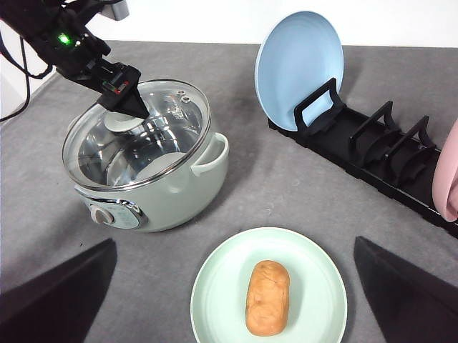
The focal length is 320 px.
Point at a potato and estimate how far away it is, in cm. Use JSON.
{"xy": [268, 296], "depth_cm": 39.1}
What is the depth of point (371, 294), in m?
0.10
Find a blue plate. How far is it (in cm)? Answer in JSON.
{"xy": [301, 53], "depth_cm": 57.5}
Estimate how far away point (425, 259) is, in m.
0.43
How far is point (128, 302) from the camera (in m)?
0.48
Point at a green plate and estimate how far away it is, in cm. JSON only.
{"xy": [317, 317], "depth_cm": 40.7}
